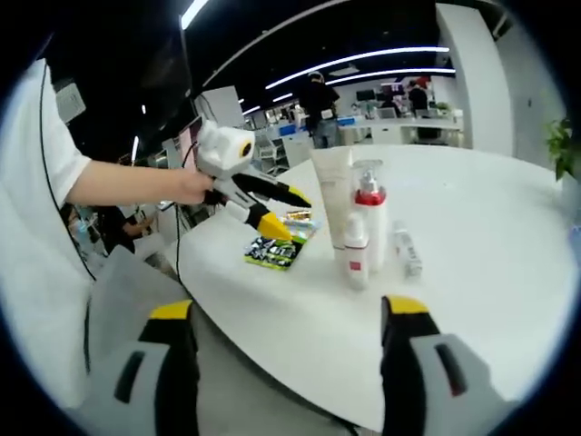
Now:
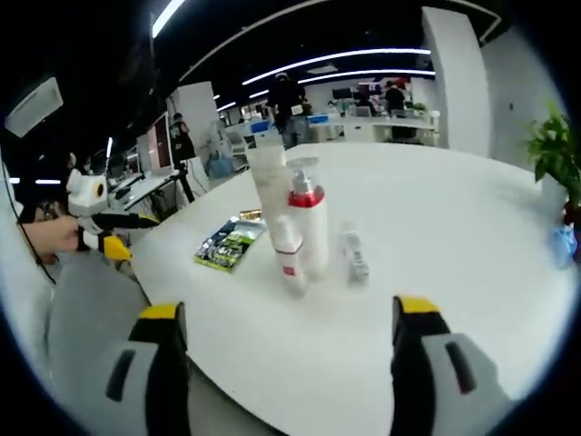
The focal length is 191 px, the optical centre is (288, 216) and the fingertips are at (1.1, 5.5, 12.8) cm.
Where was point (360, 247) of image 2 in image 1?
[412, 243]
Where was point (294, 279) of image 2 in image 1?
[358, 274]
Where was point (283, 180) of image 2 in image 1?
[349, 180]
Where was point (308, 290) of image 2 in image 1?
[369, 284]
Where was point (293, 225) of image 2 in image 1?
[362, 222]
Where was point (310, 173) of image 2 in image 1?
[376, 173]
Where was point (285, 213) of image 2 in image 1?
[354, 211]
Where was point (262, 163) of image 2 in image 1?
[328, 164]
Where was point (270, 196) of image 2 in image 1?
[336, 196]
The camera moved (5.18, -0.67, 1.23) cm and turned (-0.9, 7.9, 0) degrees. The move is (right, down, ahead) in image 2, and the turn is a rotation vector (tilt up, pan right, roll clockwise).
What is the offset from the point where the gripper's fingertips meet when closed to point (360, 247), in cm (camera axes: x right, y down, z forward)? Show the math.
Match in image 1: (412, 243)
Lens distortion: too large to triangulate
Depth ≈ 26.5 cm
Right of the camera ≈ 10.6 cm
Down from the camera ≈ 4.5 cm
Offset = (right, down, depth) − fingertips = (10.6, 4.5, 26.5) − (1.1, 5.5, 12.8) = (9.5, -1.0, 13.7) cm
Between the fingers? no
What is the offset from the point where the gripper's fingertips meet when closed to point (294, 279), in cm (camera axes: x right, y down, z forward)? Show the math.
Match in image 1: (358, 274)
Lens distortion: too large to triangulate
Depth ≈ 23.0 cm
Right of the camera ≈ 0.7 cm
Down from the camera ≈ 7.8 cm
Offset = (right, down, depth) − fingertips = (0.7, 7.8, 23.0) − (1.1, 5.5, 12.8) = (-0.4, 2.3, 10.2) cm
Between the fingers? no
